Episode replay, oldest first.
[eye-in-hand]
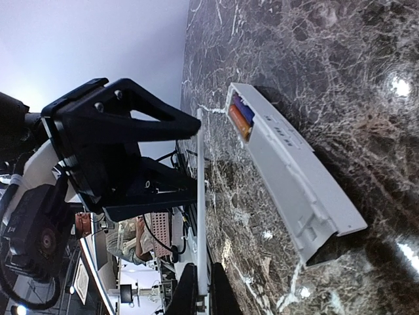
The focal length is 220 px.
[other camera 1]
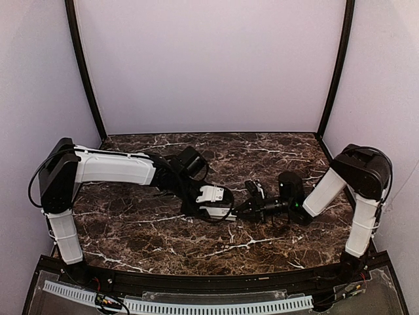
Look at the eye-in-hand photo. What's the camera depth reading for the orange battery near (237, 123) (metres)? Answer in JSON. {"result_m": 0.168}
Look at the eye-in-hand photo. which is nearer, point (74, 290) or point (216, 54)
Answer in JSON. {"result": "point (216, 54)"}
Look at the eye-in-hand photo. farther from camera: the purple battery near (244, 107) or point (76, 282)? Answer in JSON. {"result": "point (76, 282)"}
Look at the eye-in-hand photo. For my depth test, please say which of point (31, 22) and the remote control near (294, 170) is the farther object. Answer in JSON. {"result": "point (31, 22)"}
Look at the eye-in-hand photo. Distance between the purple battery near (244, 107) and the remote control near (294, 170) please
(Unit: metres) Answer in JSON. {"result_m": 0.073}
